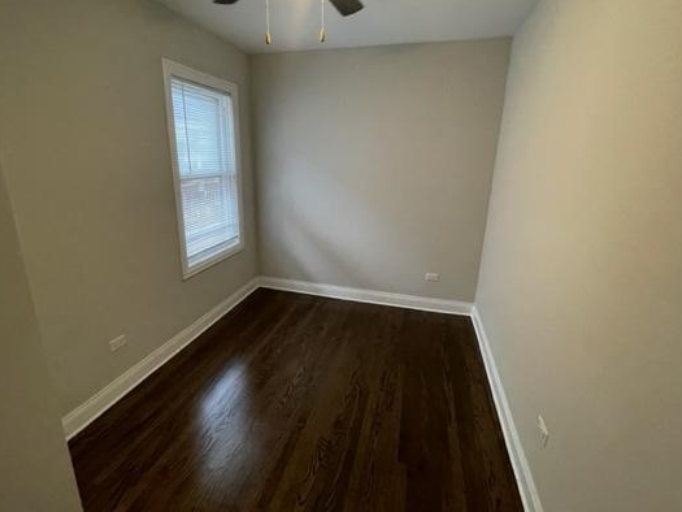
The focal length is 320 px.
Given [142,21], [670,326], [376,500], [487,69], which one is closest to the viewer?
[670,326]

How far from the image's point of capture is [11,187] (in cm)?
129

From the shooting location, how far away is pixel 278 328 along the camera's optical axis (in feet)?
9.56

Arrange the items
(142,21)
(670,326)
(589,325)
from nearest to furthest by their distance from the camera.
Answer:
(670,326)
(589,325)
(142,21)

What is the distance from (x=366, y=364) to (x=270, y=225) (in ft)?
6.11

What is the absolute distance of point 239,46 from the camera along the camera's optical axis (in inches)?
110

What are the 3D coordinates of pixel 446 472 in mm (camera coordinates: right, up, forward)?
(511, -1068, 1694)

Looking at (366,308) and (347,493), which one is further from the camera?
(366,308)

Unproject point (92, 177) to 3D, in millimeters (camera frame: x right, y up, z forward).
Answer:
(-1381, 439, 1660)

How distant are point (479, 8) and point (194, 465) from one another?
317 centimetres

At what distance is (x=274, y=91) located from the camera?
308 cm

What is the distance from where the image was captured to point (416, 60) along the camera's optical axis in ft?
9.07

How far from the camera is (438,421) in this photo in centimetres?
201

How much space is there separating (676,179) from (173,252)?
2572mm

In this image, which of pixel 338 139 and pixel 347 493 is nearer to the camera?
pixel 347 493

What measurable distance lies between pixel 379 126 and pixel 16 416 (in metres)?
2.99

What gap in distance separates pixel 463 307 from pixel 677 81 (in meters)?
2.67

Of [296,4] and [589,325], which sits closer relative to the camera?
[589,325]

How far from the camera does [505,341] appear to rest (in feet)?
6.96

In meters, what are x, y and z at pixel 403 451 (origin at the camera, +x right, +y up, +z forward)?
(0.32, -1.03, 1.79)

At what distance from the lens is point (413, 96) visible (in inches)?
112

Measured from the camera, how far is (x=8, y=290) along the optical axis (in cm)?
62

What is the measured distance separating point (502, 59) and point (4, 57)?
316cm
